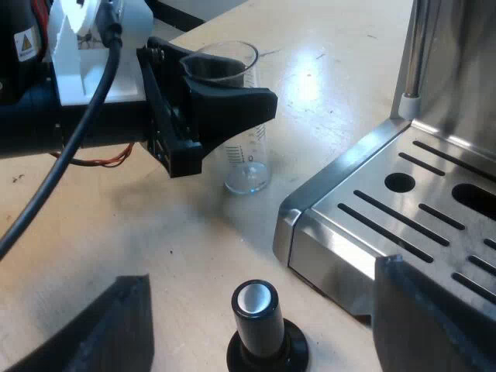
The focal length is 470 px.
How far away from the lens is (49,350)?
78 millimetres

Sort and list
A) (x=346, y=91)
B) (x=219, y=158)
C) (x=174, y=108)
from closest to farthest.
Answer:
1. (x=174, y=108)
2. (x=219, y=158)
3. (x=346, y=91)

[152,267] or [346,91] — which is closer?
[152,267]

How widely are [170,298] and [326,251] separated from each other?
0.398 ft

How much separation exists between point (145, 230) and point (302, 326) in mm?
154

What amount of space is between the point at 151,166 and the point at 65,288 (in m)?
0.137

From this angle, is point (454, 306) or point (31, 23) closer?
point (454, 306)

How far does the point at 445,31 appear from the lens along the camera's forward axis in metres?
0.282

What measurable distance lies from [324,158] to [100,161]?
0.210 metres

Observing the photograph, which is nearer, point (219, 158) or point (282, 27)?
point (219, 158)

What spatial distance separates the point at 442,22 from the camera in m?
0.279

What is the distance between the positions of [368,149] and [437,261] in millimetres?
104

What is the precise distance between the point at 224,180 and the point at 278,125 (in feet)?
0.310

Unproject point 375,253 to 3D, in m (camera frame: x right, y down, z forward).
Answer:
(0.068, 0.034, 0.271)

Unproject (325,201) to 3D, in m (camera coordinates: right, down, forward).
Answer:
(0.045, 0.005, 0.303)

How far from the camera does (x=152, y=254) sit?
0.367 meters

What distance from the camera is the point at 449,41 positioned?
0.933 feet

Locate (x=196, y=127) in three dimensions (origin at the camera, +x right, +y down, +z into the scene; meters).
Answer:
(-0.036, -0.041, 0.293)

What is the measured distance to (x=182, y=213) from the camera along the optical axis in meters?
0.394

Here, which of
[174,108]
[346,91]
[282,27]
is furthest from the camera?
[282,27]

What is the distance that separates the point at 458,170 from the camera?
30.9 centimetres

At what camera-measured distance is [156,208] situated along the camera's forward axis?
0.402 m

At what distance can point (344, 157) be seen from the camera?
33.7 cm
